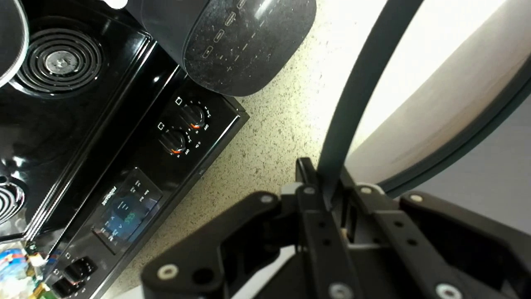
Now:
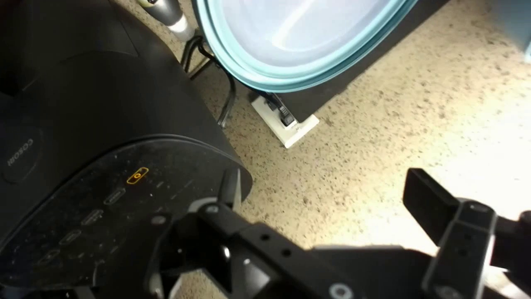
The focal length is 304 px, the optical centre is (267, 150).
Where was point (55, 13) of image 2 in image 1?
out of view
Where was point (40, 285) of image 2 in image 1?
[200, 81]
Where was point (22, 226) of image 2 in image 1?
[200, 17]
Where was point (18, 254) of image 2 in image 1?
[195, 44]
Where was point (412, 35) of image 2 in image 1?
out of view
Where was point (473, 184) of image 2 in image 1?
out of view
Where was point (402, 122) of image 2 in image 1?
out of view
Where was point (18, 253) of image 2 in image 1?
[195, 43]
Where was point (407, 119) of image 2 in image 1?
out of view
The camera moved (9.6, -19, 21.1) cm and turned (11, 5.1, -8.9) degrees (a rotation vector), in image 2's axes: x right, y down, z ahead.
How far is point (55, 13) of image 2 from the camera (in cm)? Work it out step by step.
Same point in image 1: out of view, so can't triangulate
Estimated depth ≈ 35.8 cm
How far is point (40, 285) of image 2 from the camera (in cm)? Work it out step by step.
Same point in image 1: (200, 81)
Lens distortion: small
Corrected for the turn = (200, 81) rotated by (-11, -5.1, 8.9) degrees = (180, 128)
Disparity in y = 128 - 285 = -157 px
Pixels from centre = 128 - 150 = -22 px
Depth = (focal length * move down - pixels from centre * move ahead) / disparity = (304 * (-19) - (-22) * 21.1) / (-157) = (-5776 - (-464.2)) / (-157) = -5311.8 / (-157) = 33.8 cm
